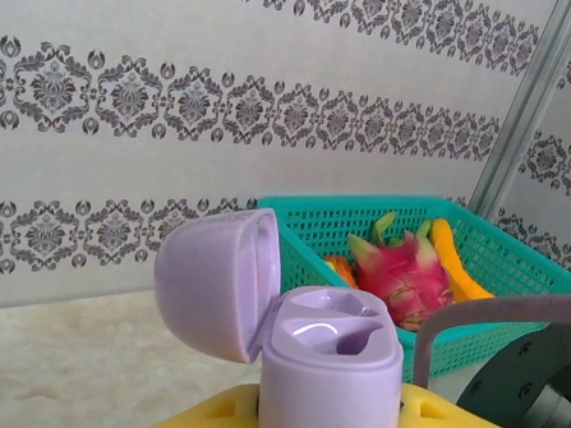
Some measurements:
[request] For this image, determine the depth of the spot at pixel (300, 378). Answer in cm.
[reply] 6.5 centimeters from the camera.
[request] Say which is nearer to the lens: the spot at pixel (360, 44) or the spot at pixel (130, 81).
[reply] Closer: the spot at pixel (130, 81)
[request] Can you tell how far the spot at pixel (371, 3) is from the camera in cm?
[reply] I'd estimate 53.2 centimeters.
[request] Estimate depth: the spot at pixel (101, 417). Answer in cm.
[reply] About 38.4 centimeters from the camera.
[request] Distance, the spot at pixel (371, 3) to the spot at pixel (199, 184) in cm?
[reply] My estimate is 26.2 centimeters.
[request] What is the Euclidean distance between the spot at pixel (101, 417) and the spot at pixel (130, 81) in cm?
[reply] ~27.4 centimeters
[request] Camera distance of the spot at pixel (199, 184) in cm?
[reply] About 52.5 centimeters.
